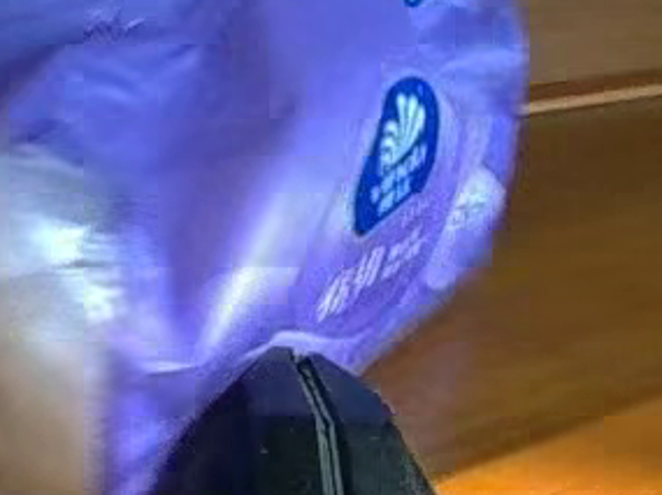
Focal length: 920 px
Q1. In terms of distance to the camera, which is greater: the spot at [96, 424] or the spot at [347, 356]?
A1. spot at [347, 356]

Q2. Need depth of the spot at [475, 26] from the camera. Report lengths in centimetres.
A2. 14.4

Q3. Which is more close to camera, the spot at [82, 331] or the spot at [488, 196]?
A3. spot at [82, 331]

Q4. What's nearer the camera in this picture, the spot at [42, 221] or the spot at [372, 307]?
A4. spot at [42, 221]

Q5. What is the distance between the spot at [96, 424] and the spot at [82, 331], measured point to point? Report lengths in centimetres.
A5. 1.0

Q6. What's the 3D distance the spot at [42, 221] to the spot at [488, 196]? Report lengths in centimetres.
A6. 8.8

